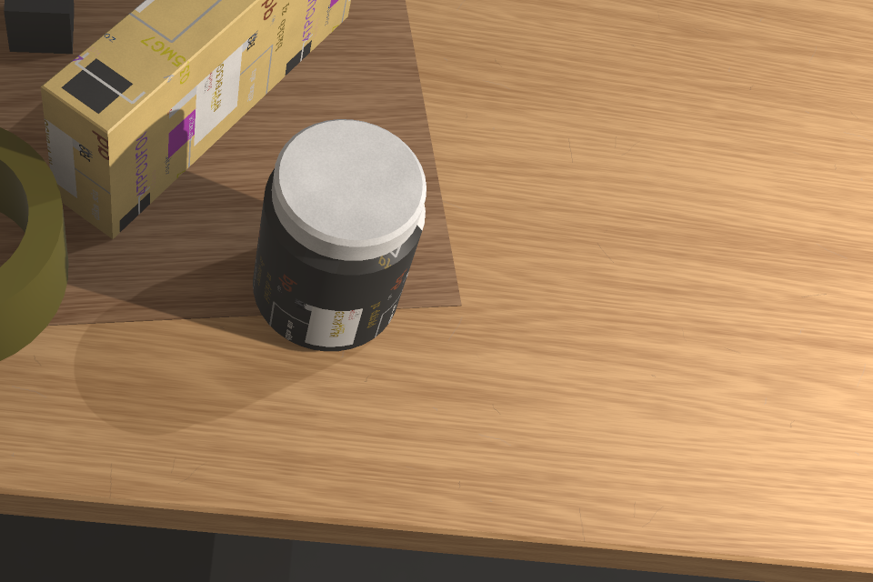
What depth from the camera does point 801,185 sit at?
71.5cm

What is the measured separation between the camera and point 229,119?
0.654 m

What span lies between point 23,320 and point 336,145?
0.156m

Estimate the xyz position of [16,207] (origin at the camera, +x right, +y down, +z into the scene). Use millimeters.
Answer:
(-192, -38, 598)

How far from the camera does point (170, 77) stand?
566 mm

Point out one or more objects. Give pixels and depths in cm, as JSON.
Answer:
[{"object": "cube", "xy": [40, 25], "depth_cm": 64.6}]

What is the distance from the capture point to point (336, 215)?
533 mm

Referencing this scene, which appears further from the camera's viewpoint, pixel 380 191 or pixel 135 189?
pixel 135 189

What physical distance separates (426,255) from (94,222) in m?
0.160

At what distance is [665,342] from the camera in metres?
0.649

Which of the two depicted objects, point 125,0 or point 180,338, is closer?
point 180,338

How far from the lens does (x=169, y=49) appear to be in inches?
22.55

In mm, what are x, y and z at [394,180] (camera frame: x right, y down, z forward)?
(-18, -46, 547)

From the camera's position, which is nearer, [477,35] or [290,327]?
[290,327]

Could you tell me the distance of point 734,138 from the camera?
723 mm

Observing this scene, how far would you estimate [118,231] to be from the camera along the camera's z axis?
61.8cm

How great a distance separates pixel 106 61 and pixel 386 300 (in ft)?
0.521

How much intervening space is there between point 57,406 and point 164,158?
12.5 centimetres
